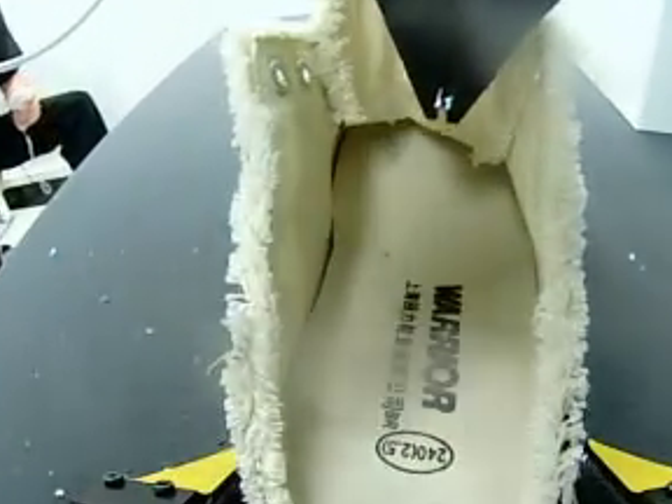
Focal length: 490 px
> If I drew a straight line from the point at [514, 360] to the cream insole @ [411, 358], how long would it be?
2.4 centimetres
> Which is nearer to us in this shot, the point at [323, 73] or the point at [514, 360]?
The point at [514, 360]
> Depth of the cream insole @ [411, 358] from the viewer?
11.4 centimetres
> Give me the depth of the point at [311, 24].
12.1 centimetres
> Is the point at [173, 283] out past 40 centimetres from the camera?
Nope
